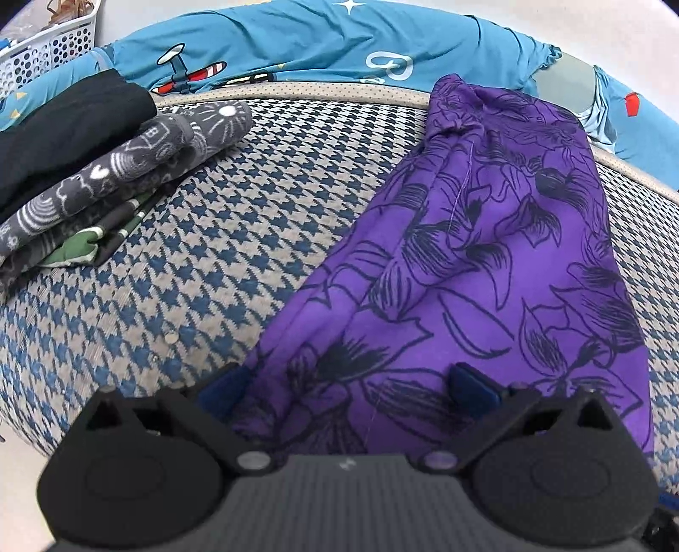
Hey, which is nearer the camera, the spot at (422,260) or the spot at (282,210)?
the spot at (422,260)
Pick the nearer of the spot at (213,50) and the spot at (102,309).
the spot at (102,309)
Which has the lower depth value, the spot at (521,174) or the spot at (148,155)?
the spot at (148,155)
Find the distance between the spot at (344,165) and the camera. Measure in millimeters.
294 mm
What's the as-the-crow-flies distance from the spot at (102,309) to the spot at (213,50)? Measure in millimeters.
497 mm
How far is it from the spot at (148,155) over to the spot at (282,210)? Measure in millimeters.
121 mm
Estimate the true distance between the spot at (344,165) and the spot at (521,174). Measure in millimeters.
166 mm
